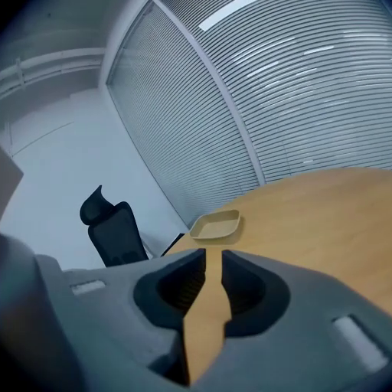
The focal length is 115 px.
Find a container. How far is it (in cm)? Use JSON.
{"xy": [215, 225], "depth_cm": 45.7}
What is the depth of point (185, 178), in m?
1.08
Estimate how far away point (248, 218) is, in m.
0.40
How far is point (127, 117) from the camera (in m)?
1.01
